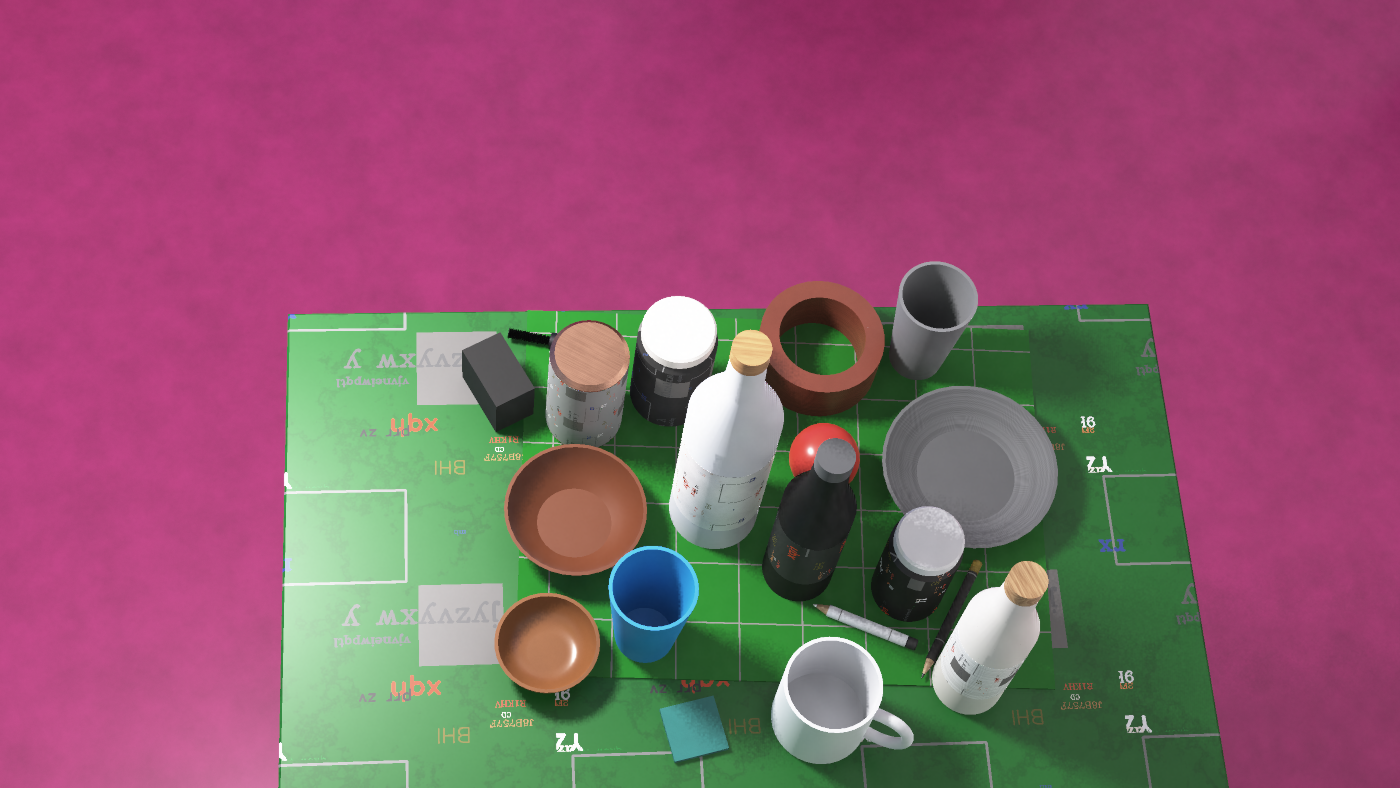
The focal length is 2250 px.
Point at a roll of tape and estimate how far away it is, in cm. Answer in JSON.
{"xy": [835, 315], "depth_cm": 199.7}
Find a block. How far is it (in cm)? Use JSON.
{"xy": [498, 382], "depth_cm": 190.7}
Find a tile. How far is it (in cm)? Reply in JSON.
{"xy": [694, 729], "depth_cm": 183.9}
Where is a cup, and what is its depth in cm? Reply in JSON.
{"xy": [934, 307], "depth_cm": 197.8}
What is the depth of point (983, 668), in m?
1.770
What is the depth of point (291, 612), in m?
1.857
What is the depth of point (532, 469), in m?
1.901
